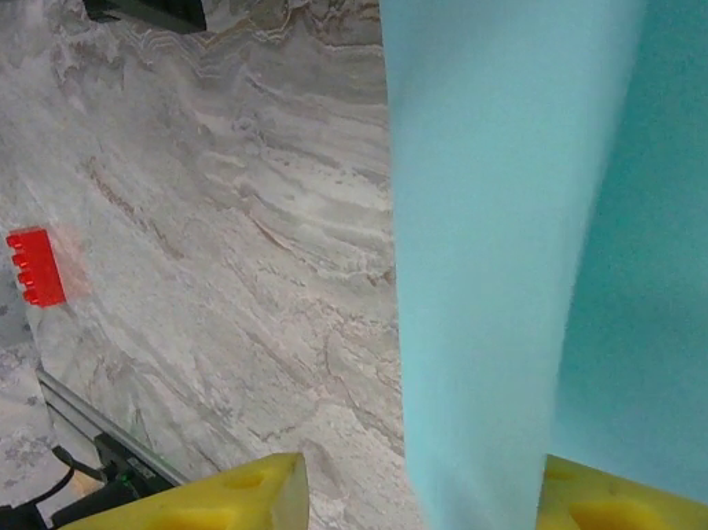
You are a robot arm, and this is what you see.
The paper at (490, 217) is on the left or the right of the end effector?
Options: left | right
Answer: right
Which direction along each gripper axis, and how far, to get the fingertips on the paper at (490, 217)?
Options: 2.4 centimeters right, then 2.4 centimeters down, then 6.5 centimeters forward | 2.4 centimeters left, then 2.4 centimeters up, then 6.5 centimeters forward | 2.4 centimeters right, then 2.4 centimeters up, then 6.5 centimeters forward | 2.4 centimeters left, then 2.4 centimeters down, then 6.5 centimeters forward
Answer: 2.4 centimeters right, then 2.4 centimeters up, then 6.5 centimeters forward
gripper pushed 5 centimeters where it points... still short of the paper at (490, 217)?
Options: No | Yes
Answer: Yes
